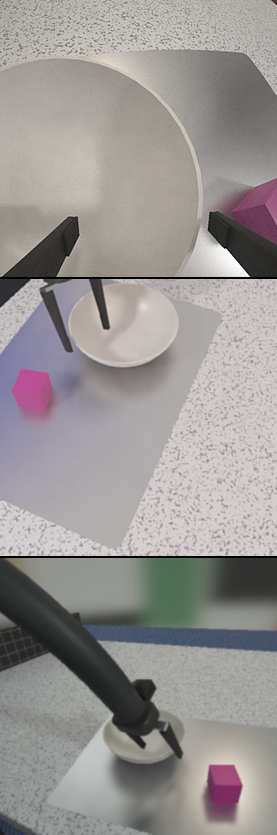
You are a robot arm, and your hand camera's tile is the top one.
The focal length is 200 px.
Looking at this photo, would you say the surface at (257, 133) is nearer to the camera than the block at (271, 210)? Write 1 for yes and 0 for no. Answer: 0
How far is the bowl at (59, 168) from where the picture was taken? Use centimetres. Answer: Depth: 14.5cm.
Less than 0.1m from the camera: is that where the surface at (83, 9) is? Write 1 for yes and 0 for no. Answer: 0
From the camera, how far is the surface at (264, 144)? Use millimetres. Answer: Depth: 214mm.
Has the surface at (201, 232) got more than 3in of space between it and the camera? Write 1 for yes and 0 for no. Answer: 1
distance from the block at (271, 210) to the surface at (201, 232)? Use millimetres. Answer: Looks like 62mm.
